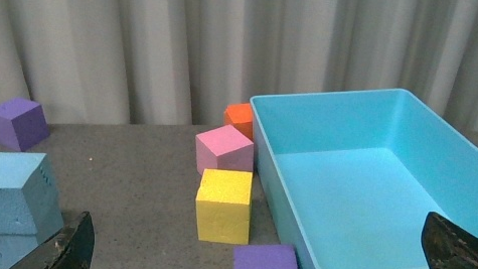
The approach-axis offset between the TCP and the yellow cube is twenty-seven centimetres.
